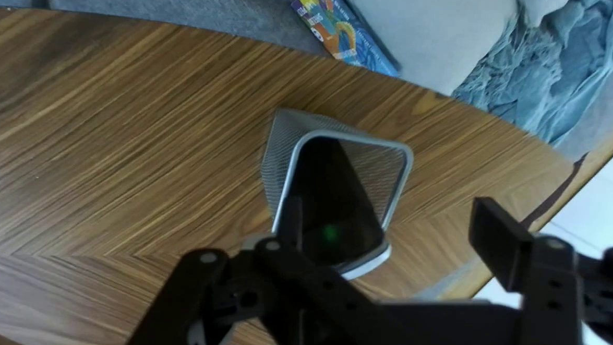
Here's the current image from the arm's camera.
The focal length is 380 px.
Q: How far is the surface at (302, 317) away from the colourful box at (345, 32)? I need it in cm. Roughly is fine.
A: approximately 71 cm
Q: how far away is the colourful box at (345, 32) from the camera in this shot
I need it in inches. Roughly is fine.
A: approximately 29 in
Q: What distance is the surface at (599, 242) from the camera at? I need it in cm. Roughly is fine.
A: approximately 218 cm
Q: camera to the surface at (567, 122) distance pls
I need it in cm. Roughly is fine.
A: approximately 117 cm
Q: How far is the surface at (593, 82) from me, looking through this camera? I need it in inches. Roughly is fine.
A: approximately 44 in
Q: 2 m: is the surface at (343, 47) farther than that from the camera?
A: no
